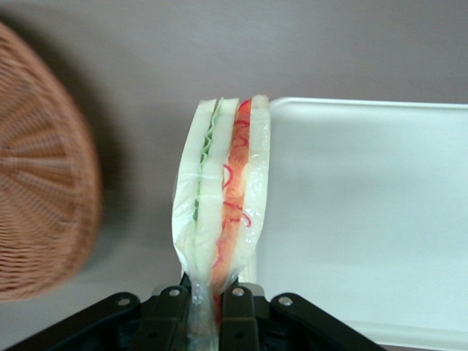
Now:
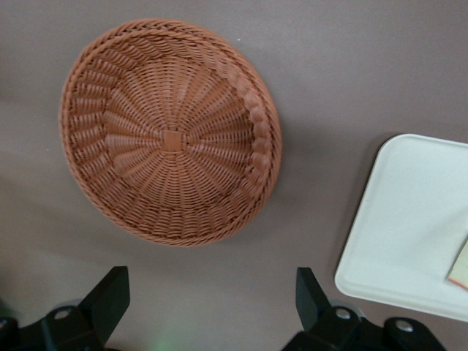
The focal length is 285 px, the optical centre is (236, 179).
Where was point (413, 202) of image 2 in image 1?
[323, 197]
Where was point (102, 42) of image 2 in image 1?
out of view
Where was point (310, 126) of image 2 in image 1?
[155, 112]
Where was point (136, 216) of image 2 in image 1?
out of view
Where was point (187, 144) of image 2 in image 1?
out of view
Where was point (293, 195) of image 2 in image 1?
[163, 210]
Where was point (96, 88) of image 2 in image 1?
out of view
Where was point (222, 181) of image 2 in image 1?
[61, 205]
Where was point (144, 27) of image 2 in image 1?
out of view
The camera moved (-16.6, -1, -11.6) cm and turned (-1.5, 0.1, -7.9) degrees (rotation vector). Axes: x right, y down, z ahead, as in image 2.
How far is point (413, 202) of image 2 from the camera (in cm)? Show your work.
Match in image 1: (323, 197)
Lens distortion: small
With the camera's turn undone = (323, 197) rotated by (1.5, -0.1, 7.9) degrees = (320, 201)
Parallax in x = 320 - 413 = -93 px
Pixels from centre = 320 - 236 = 84 px
Depth = (focal length * move right - pixels from centre * move ahead) / parallax = (285 * (-16.6) - 84 * (-11.6)) / (-93) = (-4731 - (-974.4)) / (-93) = -3756.6 / (-93) = 40.4 cm
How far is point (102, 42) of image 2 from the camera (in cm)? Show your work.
Match in image 1: out of view, so can't triangulate
Depth ≈ 32.7 cm
